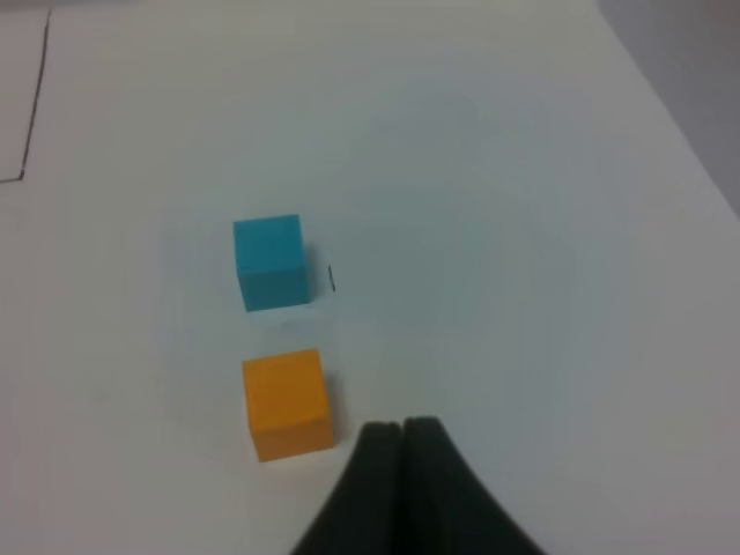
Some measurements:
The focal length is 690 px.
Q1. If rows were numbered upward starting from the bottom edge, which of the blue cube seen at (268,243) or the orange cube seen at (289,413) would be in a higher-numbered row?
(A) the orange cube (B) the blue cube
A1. B

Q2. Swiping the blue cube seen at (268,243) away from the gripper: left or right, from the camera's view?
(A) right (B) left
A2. B

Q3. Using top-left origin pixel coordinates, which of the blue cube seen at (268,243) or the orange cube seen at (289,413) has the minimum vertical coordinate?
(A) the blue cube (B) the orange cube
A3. A

